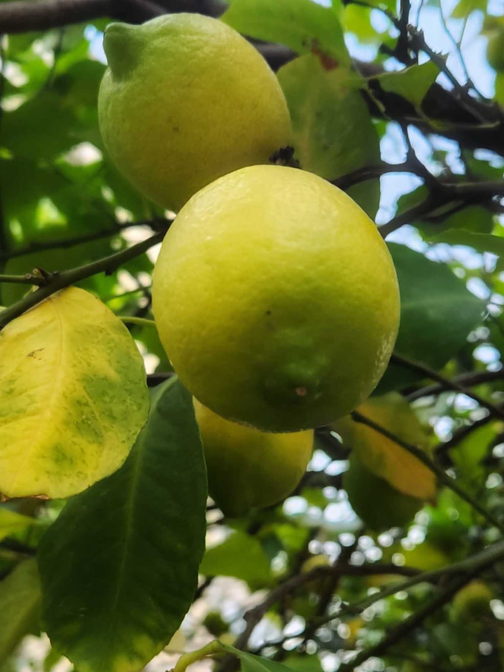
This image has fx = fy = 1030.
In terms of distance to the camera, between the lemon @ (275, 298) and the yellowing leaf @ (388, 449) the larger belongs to the yellowing leaf.
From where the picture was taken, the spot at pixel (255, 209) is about 25.3 centimeters away.
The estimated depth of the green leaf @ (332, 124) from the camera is 33.5 centimeters.
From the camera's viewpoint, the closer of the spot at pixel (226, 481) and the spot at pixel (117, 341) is the spot at pixel (117, 341).
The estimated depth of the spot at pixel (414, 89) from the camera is 33.7 centimeters.
